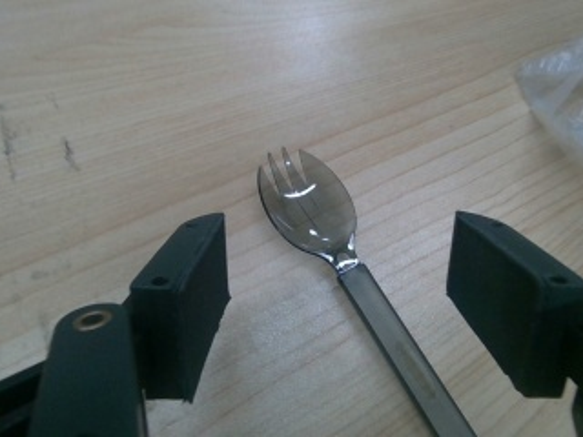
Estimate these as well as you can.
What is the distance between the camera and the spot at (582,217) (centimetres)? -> Roughly 16.2 centimetres.
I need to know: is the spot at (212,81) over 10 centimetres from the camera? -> yes
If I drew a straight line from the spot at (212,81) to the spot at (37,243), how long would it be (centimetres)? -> roughly 10.1 centimetres
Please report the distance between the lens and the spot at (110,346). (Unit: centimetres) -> The camera is 6.1 centimetres from the spot at (110,346).
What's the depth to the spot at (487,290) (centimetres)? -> 8.6 centimetres, roughly.
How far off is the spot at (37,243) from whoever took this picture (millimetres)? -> 142 millimetres.
